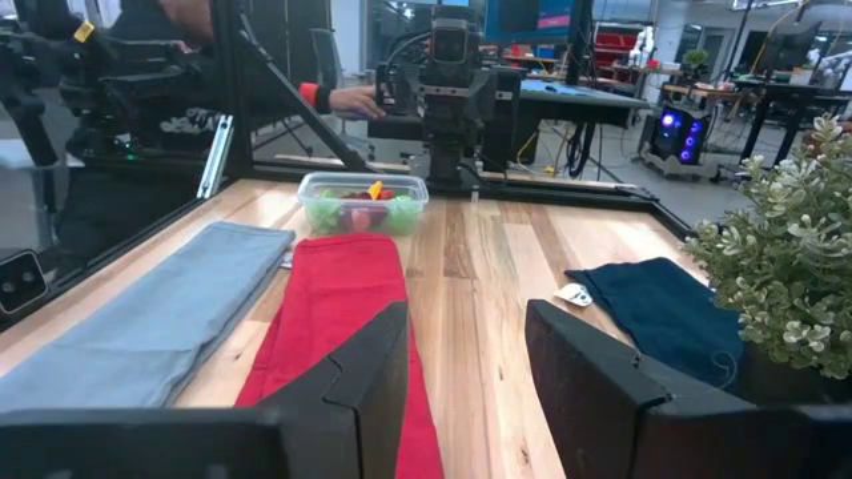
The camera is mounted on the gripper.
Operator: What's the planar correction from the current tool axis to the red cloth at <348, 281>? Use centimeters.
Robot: 9.3 to the left, 13.9 down
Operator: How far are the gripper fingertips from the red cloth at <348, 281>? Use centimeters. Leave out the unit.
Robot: 35.0
